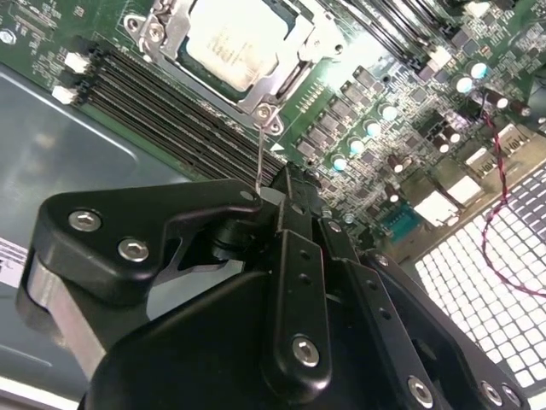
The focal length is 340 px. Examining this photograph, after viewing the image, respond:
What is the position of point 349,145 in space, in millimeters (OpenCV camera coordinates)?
(48, -35, 207)

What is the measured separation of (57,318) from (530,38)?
0.237 m

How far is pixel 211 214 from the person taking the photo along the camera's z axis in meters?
0.096

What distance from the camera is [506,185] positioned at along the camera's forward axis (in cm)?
18.6

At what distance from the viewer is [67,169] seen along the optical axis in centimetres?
21.0

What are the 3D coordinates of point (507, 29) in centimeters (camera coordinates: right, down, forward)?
(12.3, -9.0, 17.4)

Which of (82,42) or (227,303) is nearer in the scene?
(227,303)

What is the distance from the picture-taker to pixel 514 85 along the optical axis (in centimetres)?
18.9

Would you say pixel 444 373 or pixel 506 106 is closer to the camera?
pixel 444 373

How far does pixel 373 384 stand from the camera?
0.068 meters

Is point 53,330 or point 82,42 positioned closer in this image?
point 53,330

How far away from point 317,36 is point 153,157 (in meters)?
0.122

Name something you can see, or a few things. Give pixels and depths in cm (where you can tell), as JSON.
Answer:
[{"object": "thin wire locking lever", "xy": [260, 150]}, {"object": "silver cpu cover", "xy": [298, 70], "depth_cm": 18.2}]

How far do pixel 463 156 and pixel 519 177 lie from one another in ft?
0.103

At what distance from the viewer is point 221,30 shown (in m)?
0.170

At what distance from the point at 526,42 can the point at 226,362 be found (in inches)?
8.53

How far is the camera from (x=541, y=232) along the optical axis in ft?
0.525

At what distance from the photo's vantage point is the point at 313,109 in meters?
0.199
